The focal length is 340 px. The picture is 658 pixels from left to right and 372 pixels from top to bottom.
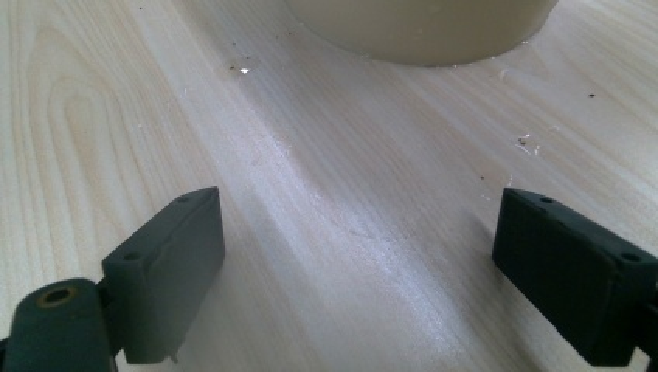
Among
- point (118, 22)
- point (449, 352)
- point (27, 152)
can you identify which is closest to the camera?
point (449, 352)

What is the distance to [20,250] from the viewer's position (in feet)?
0.34

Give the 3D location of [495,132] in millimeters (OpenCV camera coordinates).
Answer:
(62, -20, 124)

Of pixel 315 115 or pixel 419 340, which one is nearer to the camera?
pixel 419 340

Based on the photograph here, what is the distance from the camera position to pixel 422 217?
10.8 centimetres

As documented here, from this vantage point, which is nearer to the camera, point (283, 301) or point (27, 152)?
point (283, 301)

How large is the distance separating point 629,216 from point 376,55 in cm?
10.5

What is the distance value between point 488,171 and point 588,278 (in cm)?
5.7

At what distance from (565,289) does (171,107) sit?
0.448ft

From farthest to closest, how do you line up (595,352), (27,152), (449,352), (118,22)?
(118,22)
(27,152)
(449,352)
(595,352)

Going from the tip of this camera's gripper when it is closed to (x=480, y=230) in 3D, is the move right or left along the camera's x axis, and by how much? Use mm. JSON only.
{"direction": "right", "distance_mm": 39}

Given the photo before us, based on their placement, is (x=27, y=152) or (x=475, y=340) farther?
(x=27, y=152)

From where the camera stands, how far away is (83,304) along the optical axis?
0.05m

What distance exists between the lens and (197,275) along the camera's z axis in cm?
7.7

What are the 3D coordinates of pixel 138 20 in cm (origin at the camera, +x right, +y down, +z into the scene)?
(-8.8, -7.8, 15.6)

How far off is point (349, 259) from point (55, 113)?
126mm

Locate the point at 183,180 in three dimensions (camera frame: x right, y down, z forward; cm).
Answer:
(-4.9, -0.2, 11.5)

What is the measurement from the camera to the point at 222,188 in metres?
0.11

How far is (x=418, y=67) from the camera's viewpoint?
140 mm

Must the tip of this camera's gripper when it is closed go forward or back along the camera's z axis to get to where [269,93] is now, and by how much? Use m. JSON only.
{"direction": "forward", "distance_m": 0.021}

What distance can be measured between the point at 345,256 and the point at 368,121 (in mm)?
53

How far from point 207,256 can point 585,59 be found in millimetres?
167

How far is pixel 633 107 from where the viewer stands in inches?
5.07

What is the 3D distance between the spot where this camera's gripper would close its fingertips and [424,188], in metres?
0.03

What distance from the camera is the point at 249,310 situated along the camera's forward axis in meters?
0.10

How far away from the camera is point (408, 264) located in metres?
0.10

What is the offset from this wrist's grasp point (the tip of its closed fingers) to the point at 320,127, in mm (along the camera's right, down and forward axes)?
(-12, -30, 13)
